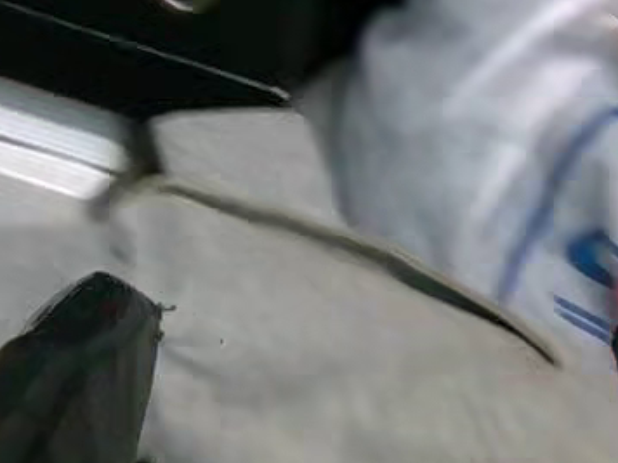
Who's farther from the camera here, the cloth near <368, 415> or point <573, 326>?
point <573, 326>
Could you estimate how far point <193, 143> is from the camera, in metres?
0.247 metres
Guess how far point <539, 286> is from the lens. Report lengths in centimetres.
25.2 centimetres
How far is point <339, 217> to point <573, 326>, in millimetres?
94 millimetres
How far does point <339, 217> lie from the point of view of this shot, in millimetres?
249 millimetres
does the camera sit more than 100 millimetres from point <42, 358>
no
